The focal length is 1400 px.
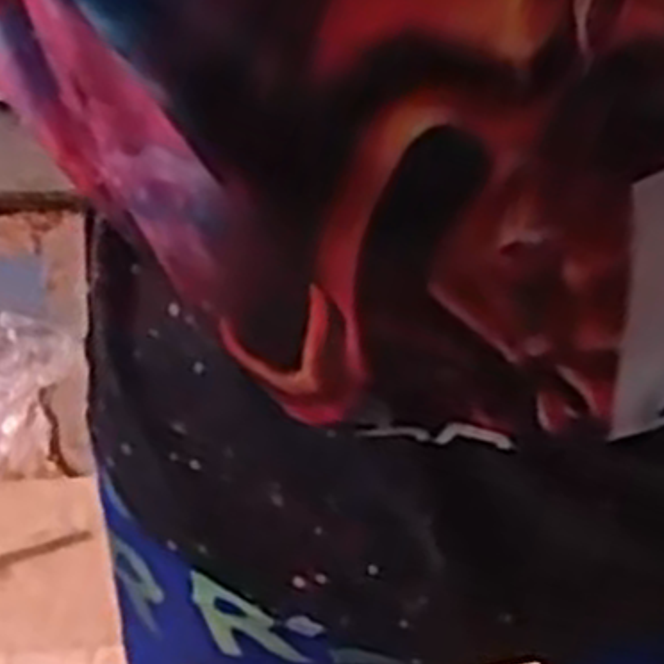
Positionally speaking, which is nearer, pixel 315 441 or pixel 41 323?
pixel 315 441

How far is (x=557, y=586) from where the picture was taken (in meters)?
0.47

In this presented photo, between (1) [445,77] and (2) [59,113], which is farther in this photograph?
(2) [59,113]

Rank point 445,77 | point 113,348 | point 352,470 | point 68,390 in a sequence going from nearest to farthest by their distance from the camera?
point 445,77 < point 352,470 < point 113,348 < point 68,390

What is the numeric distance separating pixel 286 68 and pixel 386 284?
0.05 metres

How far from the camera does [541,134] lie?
0.896ft

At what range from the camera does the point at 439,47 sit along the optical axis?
27.0 centimetres

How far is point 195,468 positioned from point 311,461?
5.7 centimetres

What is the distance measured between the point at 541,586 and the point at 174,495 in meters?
0.14

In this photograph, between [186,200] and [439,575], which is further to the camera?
[439,575]

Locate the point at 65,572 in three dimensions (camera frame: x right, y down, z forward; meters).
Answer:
(-0.251, 0.226, 1.310)

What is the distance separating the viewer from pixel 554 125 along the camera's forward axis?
0.892 ft

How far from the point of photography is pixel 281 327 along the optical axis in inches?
13.37

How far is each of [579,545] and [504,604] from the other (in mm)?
34

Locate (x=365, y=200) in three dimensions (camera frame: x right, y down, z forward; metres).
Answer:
(0.007, -0.027, 0.292)

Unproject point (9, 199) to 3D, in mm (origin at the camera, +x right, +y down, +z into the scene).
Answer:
(-356, -146, 1580)

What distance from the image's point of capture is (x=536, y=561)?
45.1cm

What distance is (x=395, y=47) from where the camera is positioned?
274mm

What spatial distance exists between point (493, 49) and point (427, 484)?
0.19m

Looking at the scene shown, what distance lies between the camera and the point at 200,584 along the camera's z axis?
54.4cm

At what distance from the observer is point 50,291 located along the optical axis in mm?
1508

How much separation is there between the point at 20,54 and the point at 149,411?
14.8 centimetres

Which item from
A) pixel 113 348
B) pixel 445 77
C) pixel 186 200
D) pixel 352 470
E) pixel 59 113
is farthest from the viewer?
pixel 113 348
